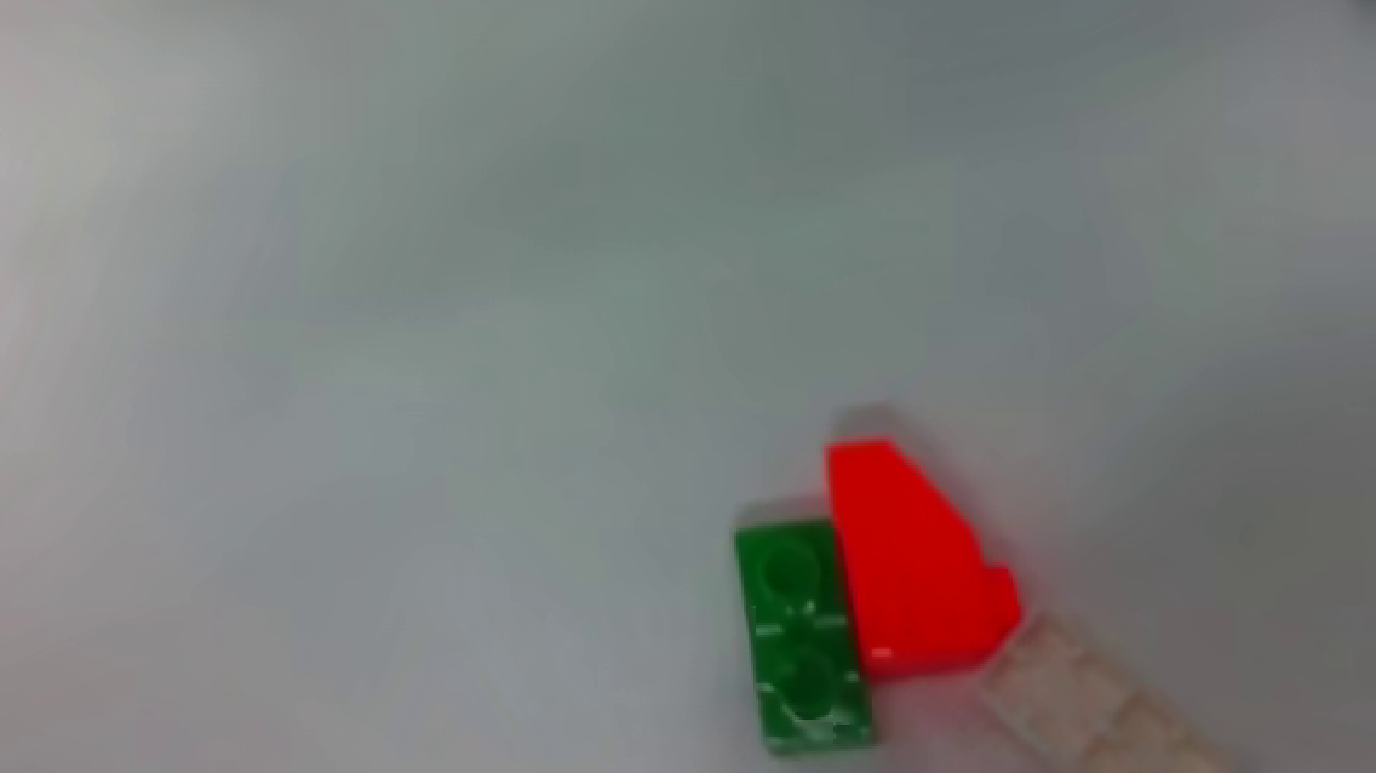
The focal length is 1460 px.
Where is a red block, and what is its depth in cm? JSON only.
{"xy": [931, 609], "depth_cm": 20.8}
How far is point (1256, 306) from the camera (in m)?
0.230
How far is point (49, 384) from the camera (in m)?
0.265
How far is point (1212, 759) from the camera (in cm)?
20.6
